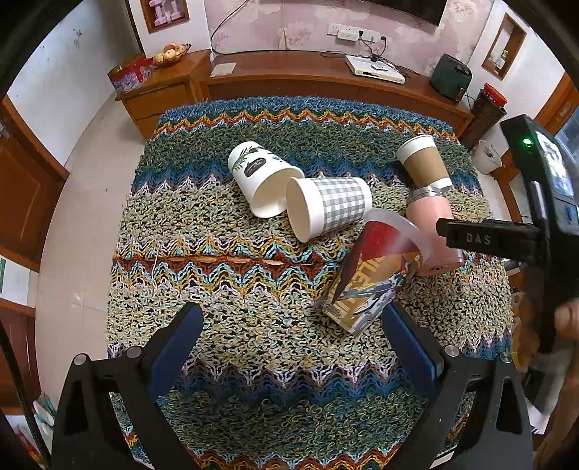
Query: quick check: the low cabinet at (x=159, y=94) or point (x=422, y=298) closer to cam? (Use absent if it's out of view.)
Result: point (x=422, y=298)
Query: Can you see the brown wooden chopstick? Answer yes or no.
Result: no
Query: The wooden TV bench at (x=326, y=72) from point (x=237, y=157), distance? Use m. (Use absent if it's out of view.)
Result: 1.067 m
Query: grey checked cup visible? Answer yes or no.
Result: yes
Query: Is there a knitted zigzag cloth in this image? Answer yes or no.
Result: yes
